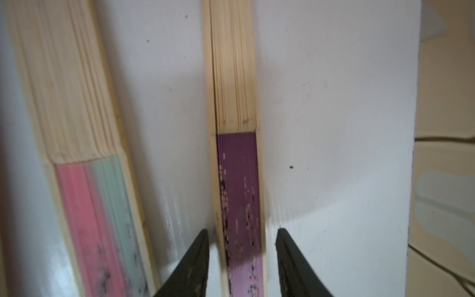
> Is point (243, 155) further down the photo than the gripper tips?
No
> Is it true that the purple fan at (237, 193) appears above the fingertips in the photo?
Yes
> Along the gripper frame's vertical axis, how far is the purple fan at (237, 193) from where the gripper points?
Up by 27 millimeters
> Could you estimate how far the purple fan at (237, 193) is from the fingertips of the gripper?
About 28 millimeters
